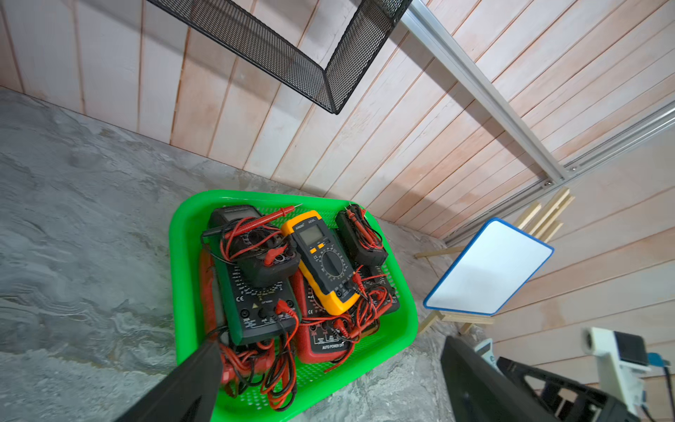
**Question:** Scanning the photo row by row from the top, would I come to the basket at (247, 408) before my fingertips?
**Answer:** No.

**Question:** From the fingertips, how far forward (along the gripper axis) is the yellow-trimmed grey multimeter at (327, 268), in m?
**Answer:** 0.195 m.

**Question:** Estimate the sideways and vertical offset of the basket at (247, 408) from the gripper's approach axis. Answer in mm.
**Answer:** 85 mm left, then 182 mm down.

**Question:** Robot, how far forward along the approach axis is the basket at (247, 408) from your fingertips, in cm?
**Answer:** 6.9 cm.

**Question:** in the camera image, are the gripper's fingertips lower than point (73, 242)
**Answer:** Yes.

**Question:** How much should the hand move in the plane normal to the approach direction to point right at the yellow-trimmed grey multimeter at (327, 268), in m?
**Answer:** 0.006 m left, then 0.118 m down.

